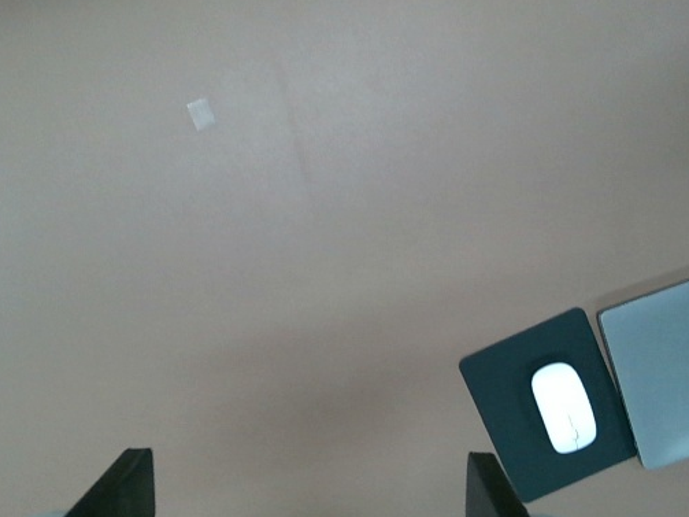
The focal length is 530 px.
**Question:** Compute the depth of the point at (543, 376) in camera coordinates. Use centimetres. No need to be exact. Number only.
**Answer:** 62

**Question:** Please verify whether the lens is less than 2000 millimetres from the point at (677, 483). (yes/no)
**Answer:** yes

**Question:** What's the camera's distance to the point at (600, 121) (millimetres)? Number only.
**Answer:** 596

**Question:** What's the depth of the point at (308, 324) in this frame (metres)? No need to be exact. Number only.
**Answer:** 0.62

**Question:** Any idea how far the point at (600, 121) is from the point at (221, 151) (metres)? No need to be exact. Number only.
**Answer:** 0.43

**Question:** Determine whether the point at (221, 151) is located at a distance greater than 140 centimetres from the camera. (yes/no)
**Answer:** no

